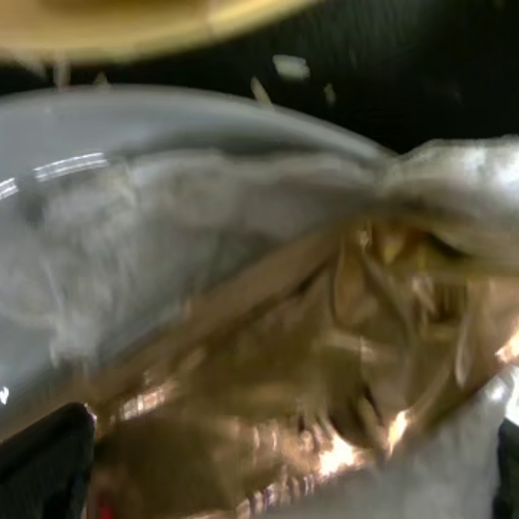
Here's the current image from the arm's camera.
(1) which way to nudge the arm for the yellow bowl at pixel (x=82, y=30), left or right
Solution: Left
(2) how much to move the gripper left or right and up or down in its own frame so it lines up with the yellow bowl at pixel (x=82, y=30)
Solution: 3.4 cm to the left, then 7.4 cm up
